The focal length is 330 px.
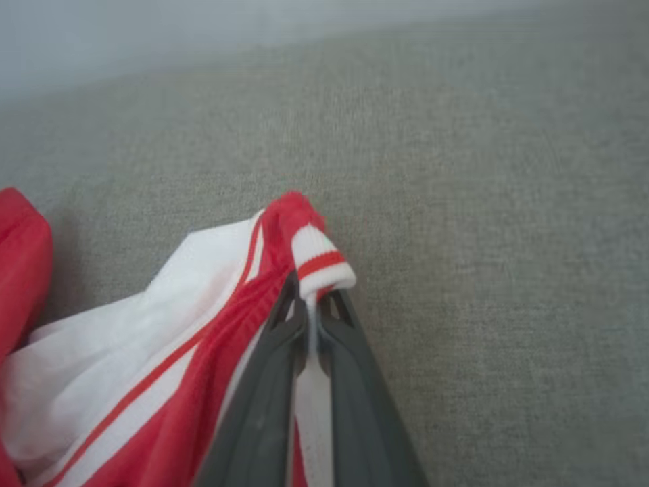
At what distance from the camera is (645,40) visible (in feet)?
0.54

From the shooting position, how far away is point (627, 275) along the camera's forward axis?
0.12m

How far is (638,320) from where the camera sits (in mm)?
111

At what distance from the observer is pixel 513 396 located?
0.337 ft

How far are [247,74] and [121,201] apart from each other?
80 mm

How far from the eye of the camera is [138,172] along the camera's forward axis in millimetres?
133

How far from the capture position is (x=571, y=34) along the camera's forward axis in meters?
0.16

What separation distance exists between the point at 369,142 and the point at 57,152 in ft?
0.44

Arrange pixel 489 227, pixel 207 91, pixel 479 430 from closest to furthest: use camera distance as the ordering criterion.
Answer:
pixel 479 430, pixel 489 227, pixel 207 91

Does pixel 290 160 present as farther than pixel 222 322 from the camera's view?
Yes

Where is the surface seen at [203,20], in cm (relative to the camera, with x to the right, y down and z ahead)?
(-6.4, -11.9, 17.3)

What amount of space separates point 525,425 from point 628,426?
0.03 metres

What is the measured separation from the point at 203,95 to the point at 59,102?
71mm

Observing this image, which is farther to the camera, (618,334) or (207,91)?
(207,91)

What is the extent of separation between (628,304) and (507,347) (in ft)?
0.16

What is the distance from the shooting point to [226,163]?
133mm

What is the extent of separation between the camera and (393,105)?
143 mm

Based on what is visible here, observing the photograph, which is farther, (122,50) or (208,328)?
(122,50)

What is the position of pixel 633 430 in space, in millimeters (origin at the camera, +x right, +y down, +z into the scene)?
(97, 59, 99)

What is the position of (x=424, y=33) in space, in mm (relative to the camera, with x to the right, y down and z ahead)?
(50, -105, 163)

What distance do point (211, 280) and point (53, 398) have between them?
0.06 meters

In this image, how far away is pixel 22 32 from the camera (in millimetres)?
181

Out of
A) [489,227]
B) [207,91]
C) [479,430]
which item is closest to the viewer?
[479,430]
